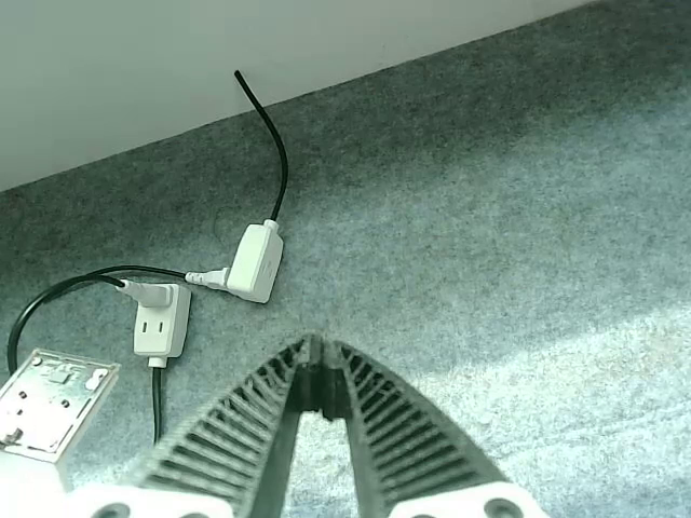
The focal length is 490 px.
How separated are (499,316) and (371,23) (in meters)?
0.231

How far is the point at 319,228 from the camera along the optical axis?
35.9 centimetres

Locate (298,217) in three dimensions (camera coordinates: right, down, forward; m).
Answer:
(-0.046, -0.031, 0.366)

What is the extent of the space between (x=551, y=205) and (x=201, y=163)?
0.895 ft

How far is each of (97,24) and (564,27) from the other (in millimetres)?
342

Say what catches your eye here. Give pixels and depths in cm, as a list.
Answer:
- white outlet block [257,262]: 33.1 cm

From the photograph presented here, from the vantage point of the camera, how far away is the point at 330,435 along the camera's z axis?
302mm

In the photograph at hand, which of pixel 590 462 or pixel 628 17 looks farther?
pixel 628 17

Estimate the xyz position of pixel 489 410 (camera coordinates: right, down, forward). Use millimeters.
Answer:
(78, 91, 294)

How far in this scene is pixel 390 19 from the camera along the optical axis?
1.187 ft

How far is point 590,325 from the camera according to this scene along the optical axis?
304 millimetres

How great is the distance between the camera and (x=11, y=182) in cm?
42.2

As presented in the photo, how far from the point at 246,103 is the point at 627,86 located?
0.294 metres

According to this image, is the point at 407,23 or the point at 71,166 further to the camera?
the point at 71,166

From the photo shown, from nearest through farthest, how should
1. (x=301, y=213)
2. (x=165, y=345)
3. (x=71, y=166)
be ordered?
(x=165, y=345)
(x=301, y=213)
(x=71, y=166)

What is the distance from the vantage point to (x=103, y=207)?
402 millimetres

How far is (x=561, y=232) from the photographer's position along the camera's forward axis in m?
0.328

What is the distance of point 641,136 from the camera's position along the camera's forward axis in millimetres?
344
